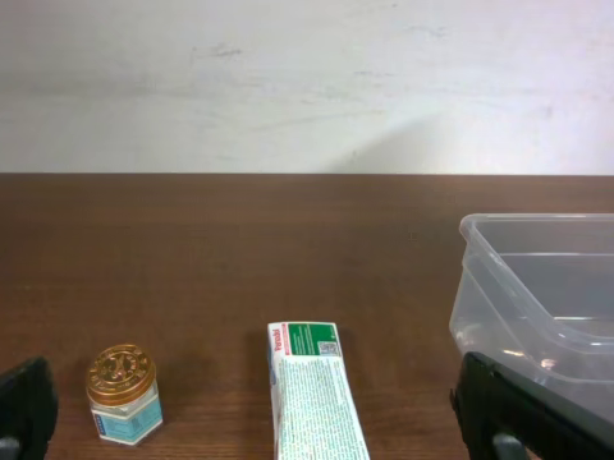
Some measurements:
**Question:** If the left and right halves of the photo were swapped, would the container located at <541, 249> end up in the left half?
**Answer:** yes

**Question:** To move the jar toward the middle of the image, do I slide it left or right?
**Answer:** right

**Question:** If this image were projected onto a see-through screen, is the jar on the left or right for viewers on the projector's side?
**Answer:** left

